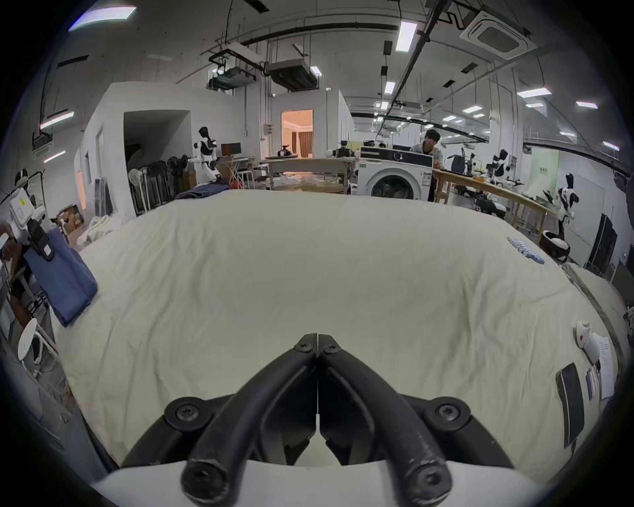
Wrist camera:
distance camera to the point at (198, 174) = 159 inches
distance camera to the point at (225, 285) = 12 inches
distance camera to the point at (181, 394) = 5 inches
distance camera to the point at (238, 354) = 8 inches
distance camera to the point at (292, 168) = 61 inches
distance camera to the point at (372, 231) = 20 inches
